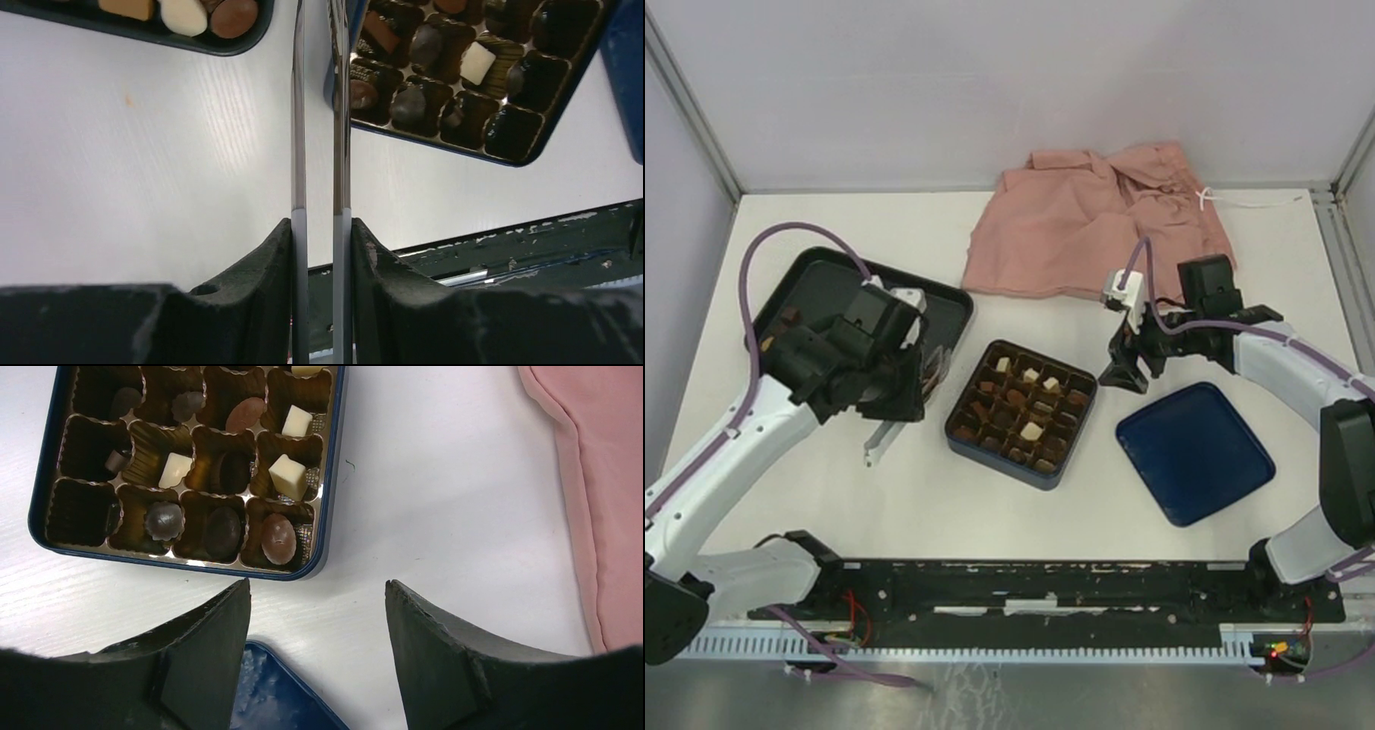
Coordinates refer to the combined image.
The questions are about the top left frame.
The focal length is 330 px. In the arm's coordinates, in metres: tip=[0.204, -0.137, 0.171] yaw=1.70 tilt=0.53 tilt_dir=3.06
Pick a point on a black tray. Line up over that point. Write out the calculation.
Black tray: pixel (151, 34)
Where the gripper would land: (301, 141)
Gap right in the picture ≈ -0.105 m
Gap up in the picture ≈ 0.088 m
Picture right, in the arm's axes = (cos(yaw), sin(yaw)) = (cos(1.70), sin(1.70)) = (-0.129, 0.992)
Picture up, in the arm's axes = (-sin(yaw), cos(yaw)) = (-0.992, -0.129)
Move = gap right × picture right + gap up × picture up = -0.105 × (-0.129, 0.992) + 0.088 × (-0.992, -0.129) = (-0.074, -0.116) m
Target = tip + move = (0.204, -0.137) + (-0.074, -0.116) = (0.130, -0.253) m
Distance to move = √((-0.074)² + (-0.116)²) = 0.138 m
Lined up already (within 0.02 m)? 0.138 ≥ 0.02, so no
